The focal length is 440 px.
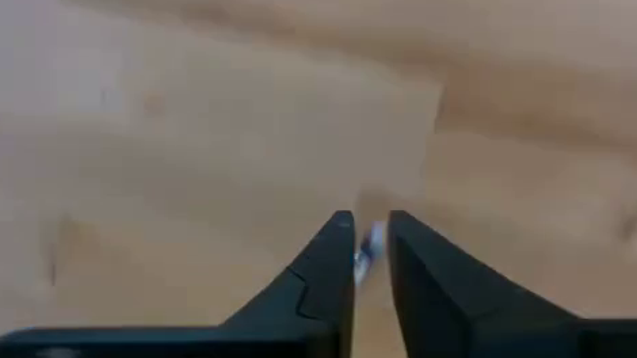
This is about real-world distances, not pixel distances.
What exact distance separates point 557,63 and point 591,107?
0.019 meters

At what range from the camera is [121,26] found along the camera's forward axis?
0.560 feet

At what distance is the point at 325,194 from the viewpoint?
0.556 ft

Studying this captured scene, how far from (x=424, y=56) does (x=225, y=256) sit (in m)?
0.111

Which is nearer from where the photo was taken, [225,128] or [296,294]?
[296,294]

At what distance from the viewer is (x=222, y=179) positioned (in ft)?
0.579

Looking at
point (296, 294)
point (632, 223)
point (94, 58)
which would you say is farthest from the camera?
point (94, 58)

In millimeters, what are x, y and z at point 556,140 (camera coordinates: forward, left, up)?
(148, -82, 13)

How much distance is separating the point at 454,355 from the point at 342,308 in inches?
0.74

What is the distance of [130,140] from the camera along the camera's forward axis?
0.181 meters

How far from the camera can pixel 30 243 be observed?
0.202 meters

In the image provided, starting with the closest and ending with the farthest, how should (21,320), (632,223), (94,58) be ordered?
1. (632,223)
2. (94,58)
3. (21,320)

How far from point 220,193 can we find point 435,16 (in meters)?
0.105

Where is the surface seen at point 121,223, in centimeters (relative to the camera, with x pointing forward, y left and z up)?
(19.0, 8.3, -1.8)

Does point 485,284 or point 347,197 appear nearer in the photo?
point 485,284

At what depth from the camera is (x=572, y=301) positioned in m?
0.159

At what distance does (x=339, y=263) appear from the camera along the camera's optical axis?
0.249ft

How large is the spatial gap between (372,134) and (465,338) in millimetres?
106

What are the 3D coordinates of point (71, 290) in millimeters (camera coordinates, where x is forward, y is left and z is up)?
(204, 111, -50)

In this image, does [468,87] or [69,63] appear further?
[69,63]

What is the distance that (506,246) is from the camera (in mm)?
160

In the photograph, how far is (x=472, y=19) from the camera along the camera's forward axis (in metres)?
0.145

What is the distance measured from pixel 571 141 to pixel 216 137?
5.09 inches
